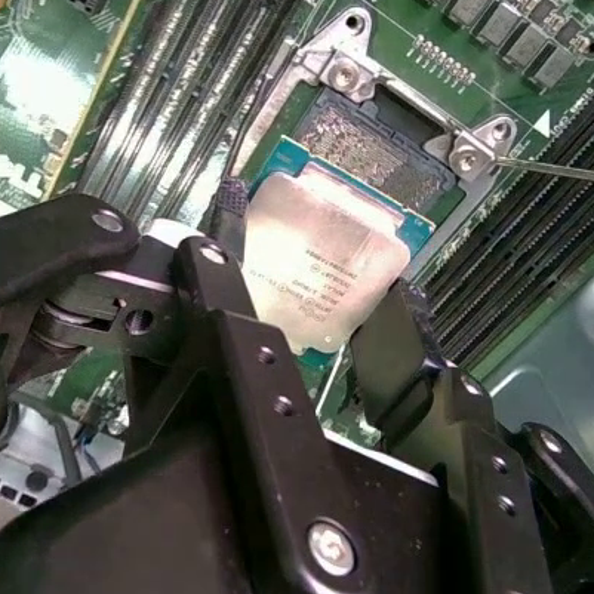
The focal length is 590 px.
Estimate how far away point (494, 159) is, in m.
0.180
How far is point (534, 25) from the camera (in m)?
0.162
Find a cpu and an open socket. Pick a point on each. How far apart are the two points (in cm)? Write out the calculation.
Cpu: pixel (320, 258), depth ≈ 14.5 cm
Open socket: pixel (365, 138), depth ≈ 17.9 cm
Difference across the image ≈ 4.3 cm
Depth difference = 17.9 - 14.5 = 3.4 cm
Total distance = √(difference across the image² + depth difference²) = √(4.3² + 3.4²) = 5.5 cm
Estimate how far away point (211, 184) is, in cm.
19.3
